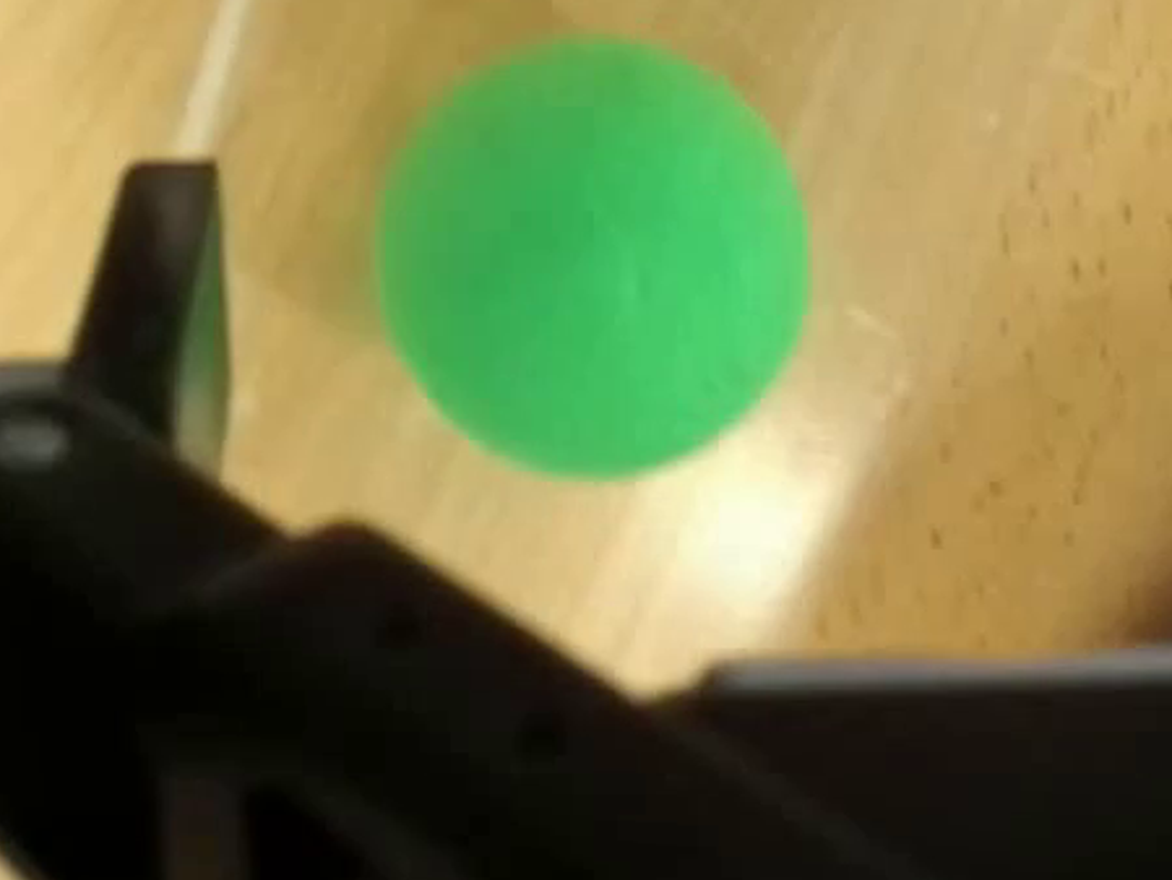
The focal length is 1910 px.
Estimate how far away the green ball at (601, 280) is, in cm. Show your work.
Physical size ≈ 5.6 cm
Opposite edges: (493, 62), (689, 456)
Size in the image = sqrt((689 - 493)^2 + (456 - 62)^2) = 440 px
Distance from the camera = focal length * physical size / size in the image = 1910 * 5.6 / 440 = 24.3 cm
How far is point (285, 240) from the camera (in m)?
0.274
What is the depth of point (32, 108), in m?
0.263
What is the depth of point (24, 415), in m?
0.113
